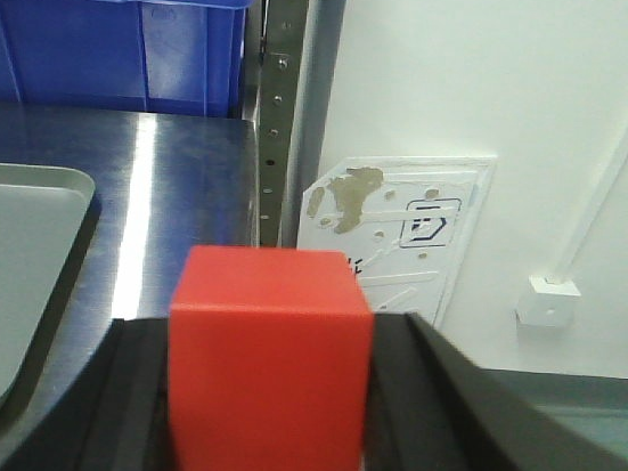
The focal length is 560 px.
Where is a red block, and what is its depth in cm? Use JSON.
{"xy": [271, 323], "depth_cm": 9.0}
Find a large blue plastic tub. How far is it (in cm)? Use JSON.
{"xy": [135, 29], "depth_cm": 53.8}
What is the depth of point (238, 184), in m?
0.49
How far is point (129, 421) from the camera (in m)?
0.08
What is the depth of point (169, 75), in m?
0.57
